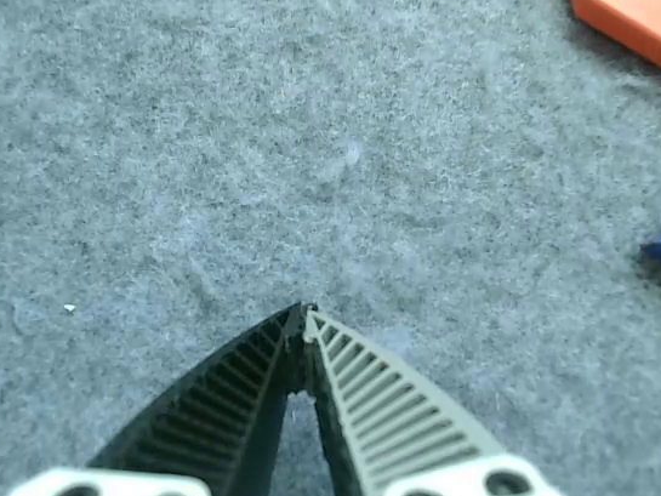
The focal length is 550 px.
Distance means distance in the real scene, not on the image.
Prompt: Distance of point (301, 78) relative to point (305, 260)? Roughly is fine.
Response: 50 millimeters

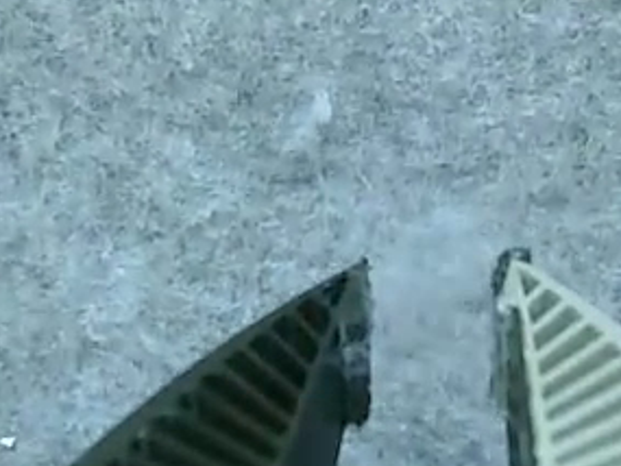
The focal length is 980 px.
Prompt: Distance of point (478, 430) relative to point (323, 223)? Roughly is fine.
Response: 43 millimeters

